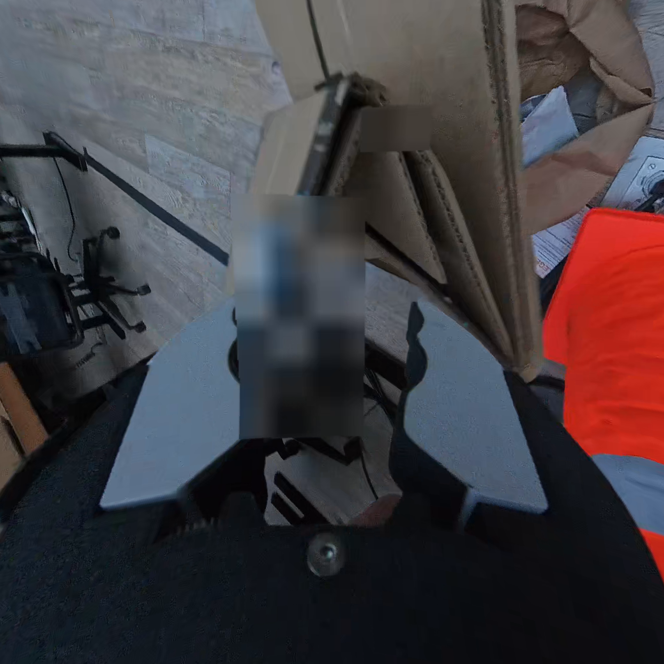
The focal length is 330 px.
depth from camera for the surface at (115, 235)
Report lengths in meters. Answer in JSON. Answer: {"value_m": 1.955}
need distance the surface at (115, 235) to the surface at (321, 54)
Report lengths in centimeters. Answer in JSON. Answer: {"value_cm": 226.3}
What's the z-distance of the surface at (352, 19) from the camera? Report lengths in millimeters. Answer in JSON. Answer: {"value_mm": 121}
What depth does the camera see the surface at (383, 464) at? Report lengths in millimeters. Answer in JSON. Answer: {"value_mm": 1173}
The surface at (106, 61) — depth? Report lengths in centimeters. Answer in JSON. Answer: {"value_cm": 137.7}
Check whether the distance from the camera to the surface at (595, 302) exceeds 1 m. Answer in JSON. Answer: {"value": false}
